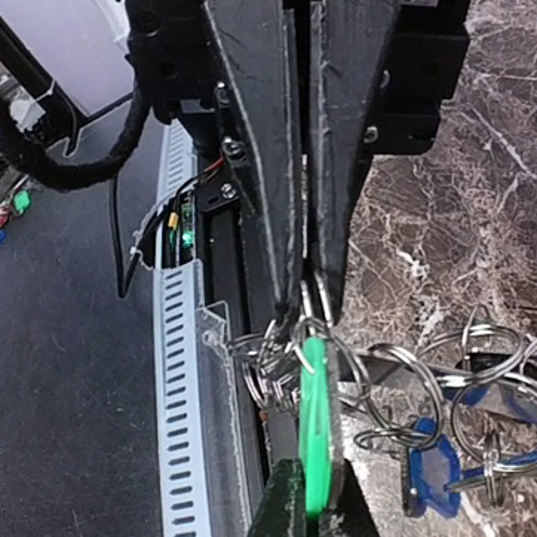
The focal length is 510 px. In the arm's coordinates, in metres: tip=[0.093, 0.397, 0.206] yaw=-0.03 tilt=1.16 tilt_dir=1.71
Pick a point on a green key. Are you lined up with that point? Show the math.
Green key: pixel (316, 422)
Spot straight below the gripper: (441, 532)
Offset right in the picture ≈ 0.008 m (measured in the arm's xy plane; from this camera angle, the point appears left of the landing spot)
Offset up in the picture ≈ 0.007 m
Picture right, in the arm's axes = (cos(yaw), sin(yaw)) = (cos(-0.03), sin(-0.03)) = (1.000, -0.030)
Picture up, in the arm's axes = (-sin(yaw), cos(yaw)) = (0.030, 1.000)
Move = offset right × picture right + offset up × picture up = 0.008 × (1.000, -0.030) + 0.007 × (0.030, 1.000) = (0.008, 0.007) m
New position = tip + move = (0.093, 0.397) + (0.008, 0.007) = (0.101, 0.404) m
Distance to move = √(0.008² + 0.007²) = 0.011 m
Lined up (within 0.02 m)? 0.011 < 0.02, so yes
